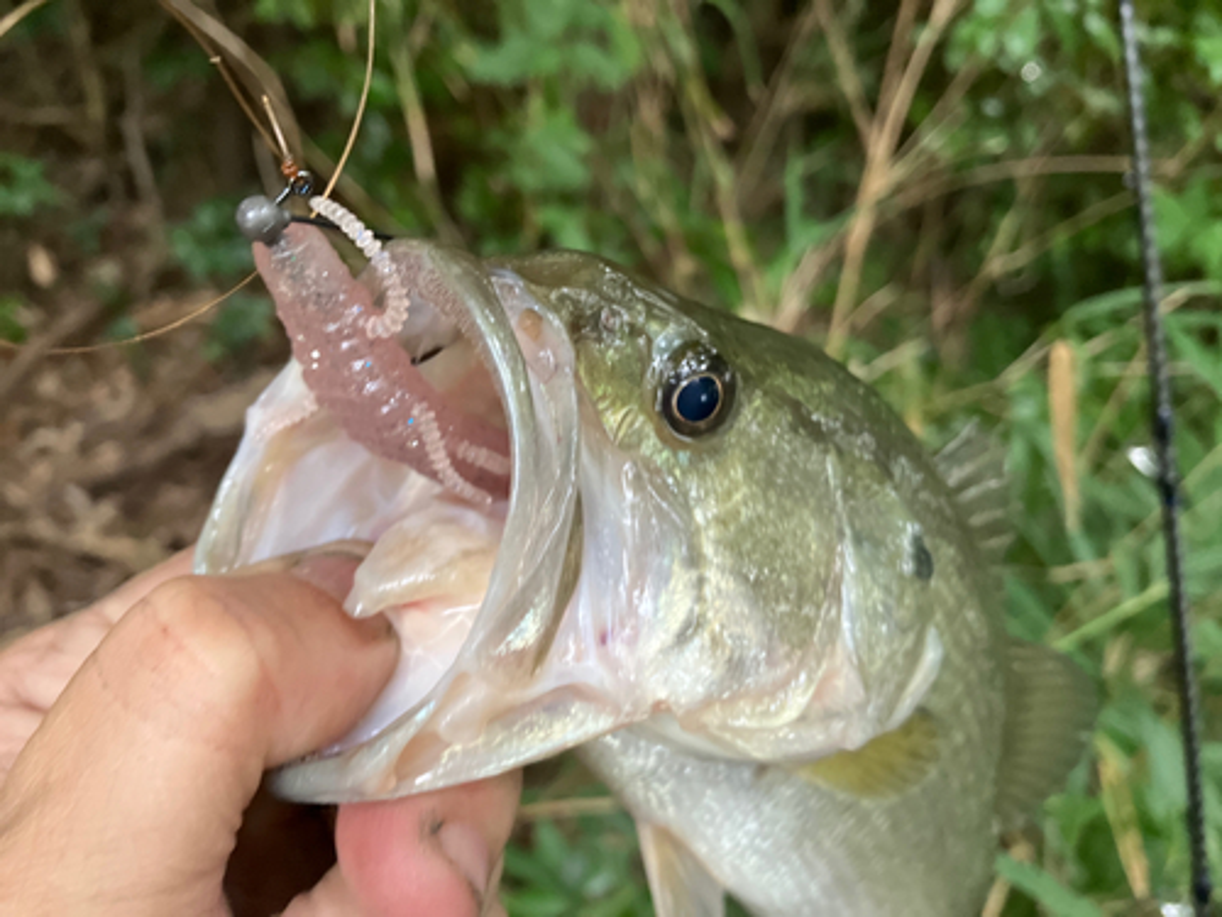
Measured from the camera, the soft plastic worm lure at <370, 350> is 0.141m away.
